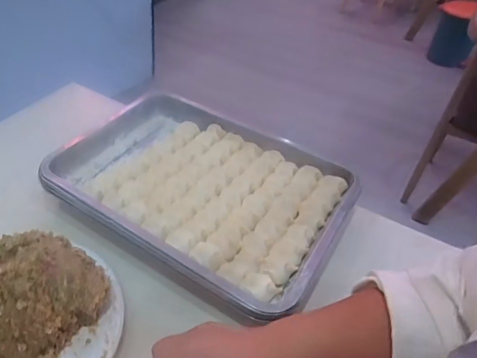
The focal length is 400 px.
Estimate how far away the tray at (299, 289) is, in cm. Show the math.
Edge pixels: (54, 150), (304, 307)
Real size ≈ 42.6 cm
Size in pixels = √((304 - 54)² + (307 - 150)²) = 295 px
Distance from the camera = focal length × real size / size in pixels = 400 × 42.6 / 295 = 57.8 cm
